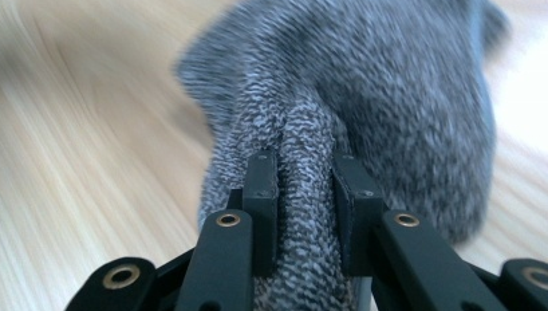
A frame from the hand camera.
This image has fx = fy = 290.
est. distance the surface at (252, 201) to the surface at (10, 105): 20 cm
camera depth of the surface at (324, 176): 8 cm
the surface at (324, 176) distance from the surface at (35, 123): 18 cm
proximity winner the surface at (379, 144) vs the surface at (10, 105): The surface at (379, 144)
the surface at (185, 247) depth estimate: 12 cm
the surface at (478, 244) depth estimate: 10 cm
